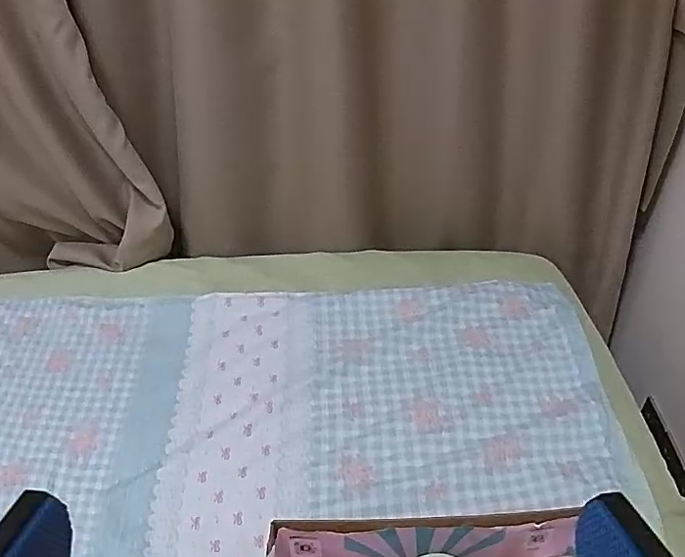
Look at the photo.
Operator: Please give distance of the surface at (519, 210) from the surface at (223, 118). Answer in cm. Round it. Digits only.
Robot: 53
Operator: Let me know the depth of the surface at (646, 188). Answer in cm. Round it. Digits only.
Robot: 86
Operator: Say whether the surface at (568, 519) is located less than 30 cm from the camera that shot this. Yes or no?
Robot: No
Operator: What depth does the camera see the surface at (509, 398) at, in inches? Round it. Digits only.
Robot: 28
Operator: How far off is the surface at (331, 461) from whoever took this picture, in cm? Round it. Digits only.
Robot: 64
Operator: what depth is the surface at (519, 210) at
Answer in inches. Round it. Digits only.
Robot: 40
